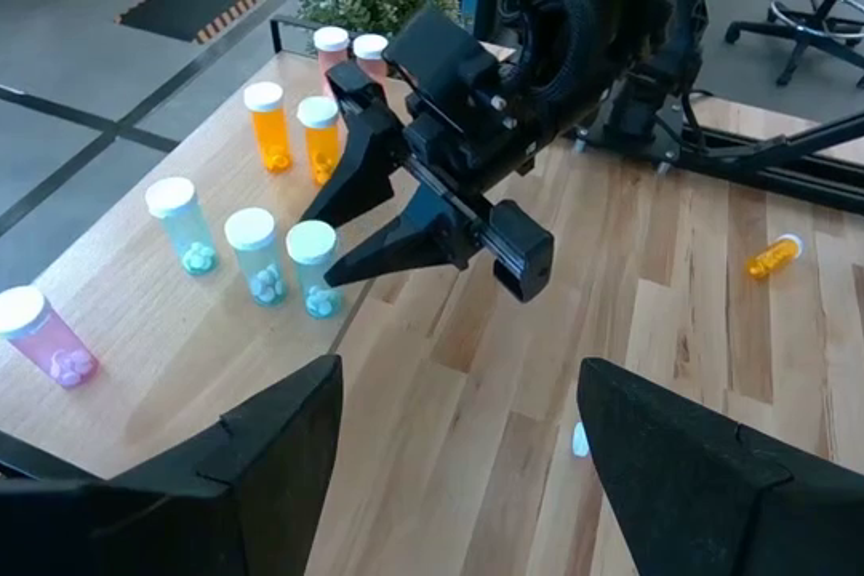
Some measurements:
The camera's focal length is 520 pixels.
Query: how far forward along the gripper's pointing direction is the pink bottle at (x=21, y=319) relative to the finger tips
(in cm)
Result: 12.4
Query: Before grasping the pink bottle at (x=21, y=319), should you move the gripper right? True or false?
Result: false
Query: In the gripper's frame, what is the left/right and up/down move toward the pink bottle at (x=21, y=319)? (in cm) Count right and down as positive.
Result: [-19.9, 3.8]
